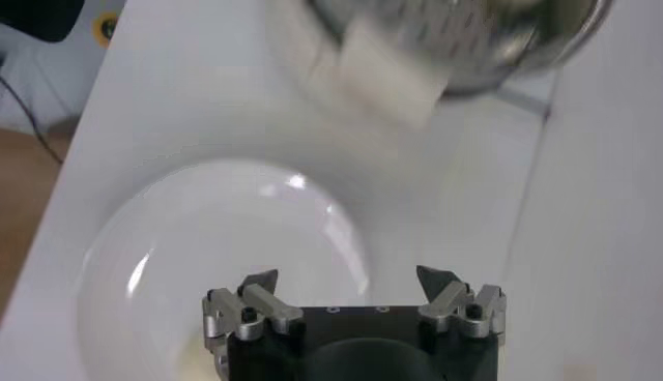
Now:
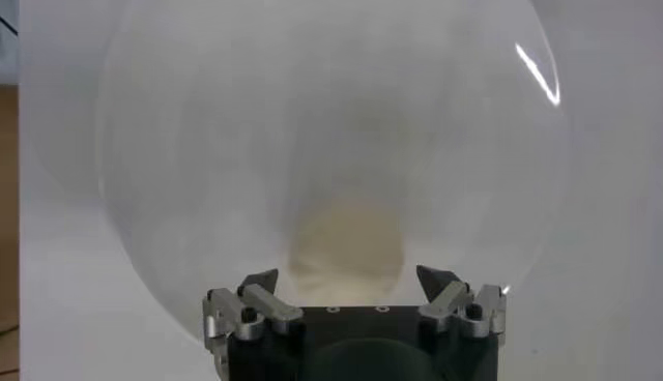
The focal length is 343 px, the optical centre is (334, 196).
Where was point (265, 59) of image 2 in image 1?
[195, 233]
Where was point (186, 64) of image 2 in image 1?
[147, 232]
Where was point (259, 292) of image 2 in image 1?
on the gripper
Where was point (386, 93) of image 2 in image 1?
[265, 261]
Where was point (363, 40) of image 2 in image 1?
[256, 230]
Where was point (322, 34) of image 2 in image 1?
[233, 224]
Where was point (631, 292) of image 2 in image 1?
out of view
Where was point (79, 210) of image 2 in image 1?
[52, 302]
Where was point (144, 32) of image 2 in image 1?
[128, 216]
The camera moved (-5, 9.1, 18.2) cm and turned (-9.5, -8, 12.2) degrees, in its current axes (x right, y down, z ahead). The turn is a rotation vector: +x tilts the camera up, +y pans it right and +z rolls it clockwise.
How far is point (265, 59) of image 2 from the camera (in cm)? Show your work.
In image 1: (195, 233)
Lens distortion: small
With the camera's turn undone = (195, 233) rotated by (9.5, 8, -12.2) degrees = (253, 198)
Parallax in y = 198 − 59 = 139 px
Pixels from centre = 198 − 196 = 2 px
Depth = (focal length × move down − pixels from centre × move ahead) ÷ parallax = (343 × 9.1 − 2 × 18.2) ÷ 139 = (3121.3 − 36.4) ÷ 139 = 3084.9 ÷ 139 = 22.2 cm
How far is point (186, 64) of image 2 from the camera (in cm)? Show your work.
In image 1: (147, 232)
Lens distortion: small
With the camera's turn undone = (147, 232) rotated by (9.5, 8, -12.2) degrees = (212, 206)
Parallax in y = 206 − 64 = 142 px
Pixels from centre = 206 − 196 = 10 px
Depth = (focal length × move down − pixels from centre × move ahead) ÷ parallax = (343 × 9.1 − 10 × 18.2) ÷ 142 = (3121.3 − 182) ÷ 142 = 2939.3 ÷ 142 = 20.7 cm
